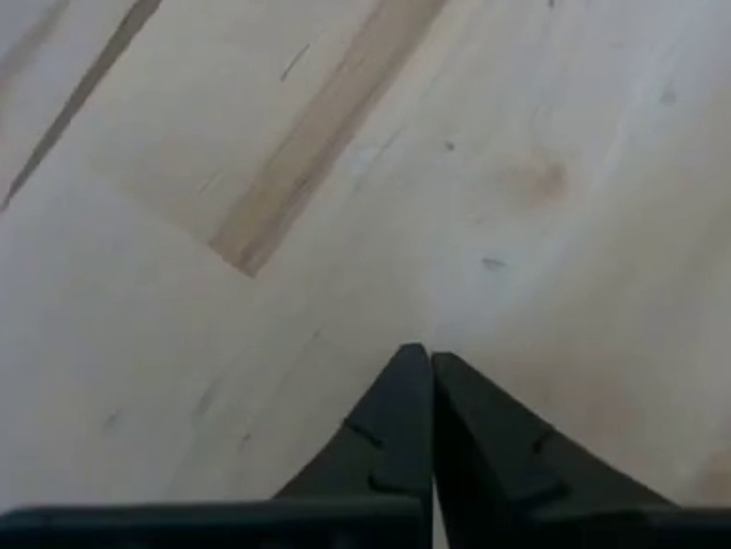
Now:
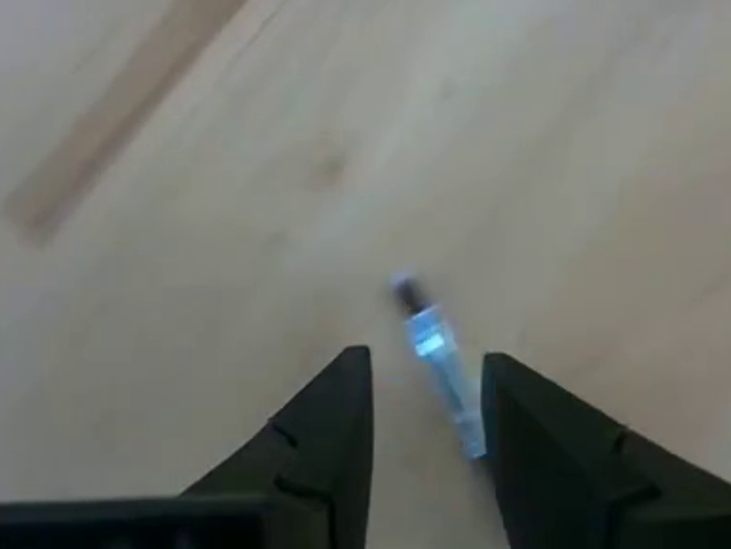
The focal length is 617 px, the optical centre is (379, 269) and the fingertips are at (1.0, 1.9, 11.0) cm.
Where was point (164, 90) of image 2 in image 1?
[368, 101]
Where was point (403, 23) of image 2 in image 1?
[621, 16]
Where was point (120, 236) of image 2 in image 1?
[329, 264]
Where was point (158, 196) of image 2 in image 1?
[366, 220]
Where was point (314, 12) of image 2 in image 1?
[524, 6]
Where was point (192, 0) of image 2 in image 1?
[393, 2]
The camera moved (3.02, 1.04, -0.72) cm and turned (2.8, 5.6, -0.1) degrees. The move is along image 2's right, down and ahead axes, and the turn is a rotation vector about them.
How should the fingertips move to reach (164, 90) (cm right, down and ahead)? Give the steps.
Same point in image 1: (368, 101)
Lens distortion: small
Without the rotation = (368, 101) rotated by (-2.8, -5.6, 0.1) degrees = (308, 132)
Disparity in x = 308 - 164 = 144 px
Pixels from centre = 308 - 379 = -71 px
Depth = (focal length * move right - pixels from centre * move ahead) / disparity = (617 * 3.02 - (-71) * (-0.72)) / 144 = (1863.34 - 51.12) / 144 = 1812.22 / 144 = 12.6 cm
Right of the camera = (x - centre x) * depth / focal length = (164 - 379) * 12.6 / 617 = -4.4 cm
Down from the camera = (y - centre y) * depth / focal length = (90 - 269) * 12.6 / 617 = -3.7 cm
From the fingertips = (right, down, depth) - fingertips = (-4.4, -3.7, 12.6) - (1.0, 1.9, 11.0) = (-5.4, -5.6, 1.6) cm
Between the fingers? no
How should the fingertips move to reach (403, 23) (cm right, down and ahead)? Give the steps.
Same point in image 1: (621, 16)
Lens distortion: small
Without the rotation = (621, 16) rotated by (-2.8, -5.6, 0.1) degrees = (550, 58)
Disparity in x = 550 - 403 = 147 px
Pixels from centre = 550 - 379 = 171 px
Depth = (focal length * move right - pixels from centre * move ahead) / disparity = (617 * 3.02 - 171 * (-0.72)) / 147 = (1863.34 - (-123.12)) / 147 = 1986.46 / 147 = 13.5 cm
Right of the camera = (x - centre x) * depth / focal length = (403 - 379) * 13.5 / 617 = 0.5 cm
Down from the camera = (y - centre y) * depth / focal length = (23 - 269) * 13.5 / 617 = -5.4 cm
From the fingertips = (right, down, depth) - fingertips = (0.5, -5.4, 13.5) - (1.0, 1.9, 11.0) = (-0.5, -7.3, 2.5) cm
Between the fingers? no
